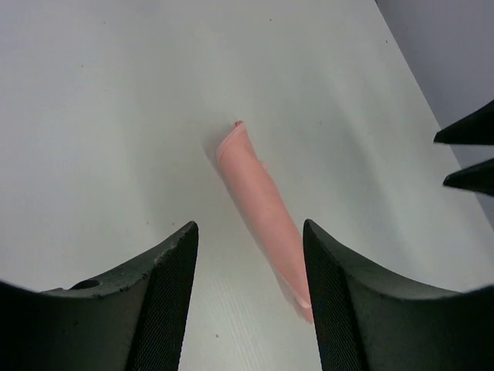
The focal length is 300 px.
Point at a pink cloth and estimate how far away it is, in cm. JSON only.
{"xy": [252, 185], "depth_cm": 37.5}
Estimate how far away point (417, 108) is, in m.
0.59
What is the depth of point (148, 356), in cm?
7.9
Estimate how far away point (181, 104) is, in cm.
40.2
